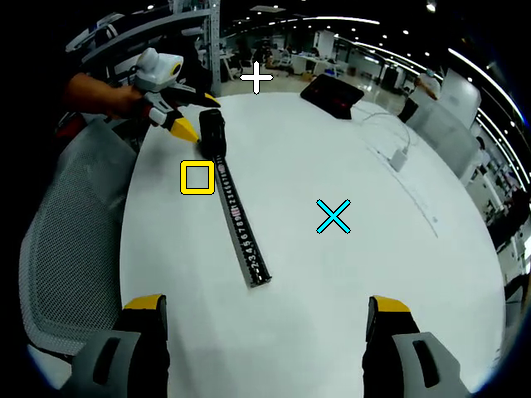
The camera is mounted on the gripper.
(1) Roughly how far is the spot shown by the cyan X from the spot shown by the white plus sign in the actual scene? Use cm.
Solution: approx 403cm
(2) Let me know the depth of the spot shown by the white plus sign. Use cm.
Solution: Its depth is about 303cm.
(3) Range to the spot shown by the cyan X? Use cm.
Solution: Roughly 26cm from the viewpoint.
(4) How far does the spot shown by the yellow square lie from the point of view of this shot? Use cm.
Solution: The camera is 29cm from the spot shown by the yellow square.
